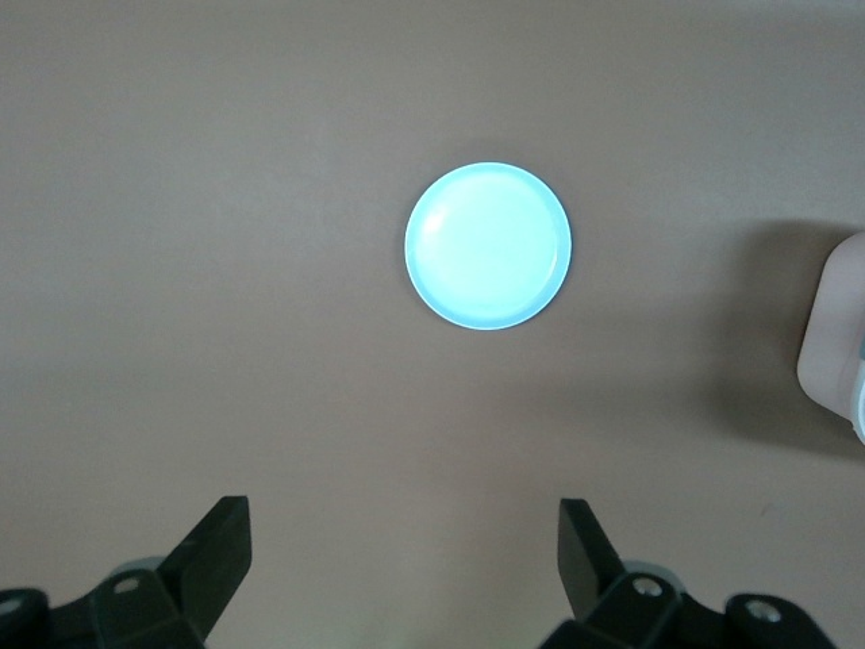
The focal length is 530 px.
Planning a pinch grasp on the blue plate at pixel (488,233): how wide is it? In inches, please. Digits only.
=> 7.3
